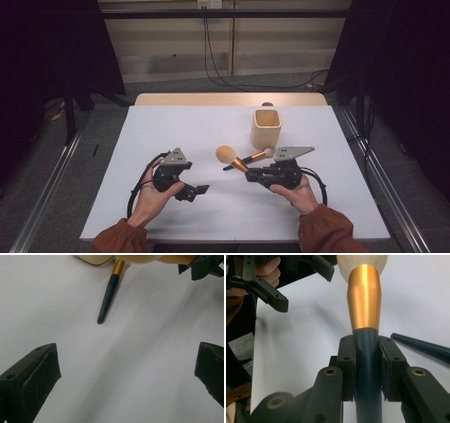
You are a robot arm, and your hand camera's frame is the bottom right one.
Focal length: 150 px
Operator: Estimate the distance that separates the handle near (367,360) and the spot at (323,264). Measure in inches.
Robot: approximately 7.7 inches
Operator: How long would a straight line from the spot at (414,380) to the spot at (250,339) be, in inches?
Robot: approximately 73.9 inches
Operator: Estimate the distance from the camera to the spot at (239,366). Measure in inches.
Robot: approximately 18.8 inches
Operator: i need the depth for the handle near (367,360)
Measure in inches.
Robot: approximately 3.1 inches
Operator: Is the spot at (323,264) at a shallower depth than the spot at (386,376)?
Robot: no
Operator: Of the spot at (275,272) and the spot at (250,339), is the latter farther from the camera?
Robot: yes
Operator: What's the camera's distance to the spot at (246,397), in inches?
Robot: approximately 14.2 inches
